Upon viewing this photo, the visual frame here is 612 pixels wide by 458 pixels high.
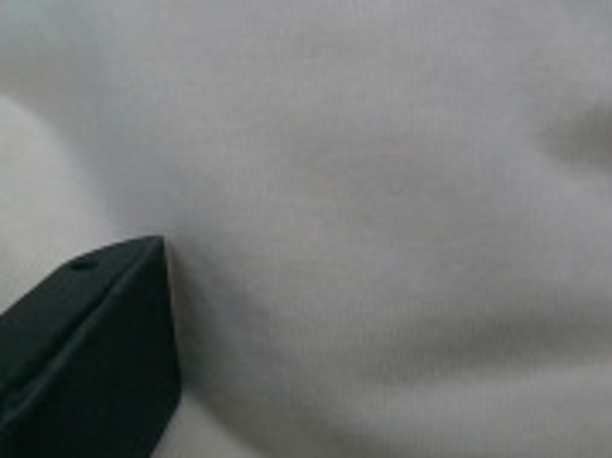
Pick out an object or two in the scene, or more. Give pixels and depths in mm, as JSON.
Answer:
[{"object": "cloth", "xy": [514, 117], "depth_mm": 100}]

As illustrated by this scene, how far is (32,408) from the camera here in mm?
67

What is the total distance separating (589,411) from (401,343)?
2.5cm

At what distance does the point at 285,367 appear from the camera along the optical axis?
9.5 cm

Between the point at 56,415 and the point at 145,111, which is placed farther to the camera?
the point at 145,111

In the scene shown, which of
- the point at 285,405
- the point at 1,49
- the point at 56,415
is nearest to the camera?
the point at 56,415

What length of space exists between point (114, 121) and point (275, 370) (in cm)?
4.1

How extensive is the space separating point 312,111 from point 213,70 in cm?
1.5

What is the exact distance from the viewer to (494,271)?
3.69 inches

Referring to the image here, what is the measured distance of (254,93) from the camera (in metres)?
0.104

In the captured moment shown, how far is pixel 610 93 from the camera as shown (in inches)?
3.91

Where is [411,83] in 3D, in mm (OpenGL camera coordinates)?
(15, 21, -104)

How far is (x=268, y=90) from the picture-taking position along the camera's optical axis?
10.5 cm

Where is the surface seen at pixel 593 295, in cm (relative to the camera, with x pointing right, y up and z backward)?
(3.7, -0.9, -9.2)

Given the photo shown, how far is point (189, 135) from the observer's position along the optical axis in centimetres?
10.4

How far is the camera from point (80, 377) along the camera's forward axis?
0.247ft

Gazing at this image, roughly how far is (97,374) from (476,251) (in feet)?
0.155

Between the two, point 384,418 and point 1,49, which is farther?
point 1,49
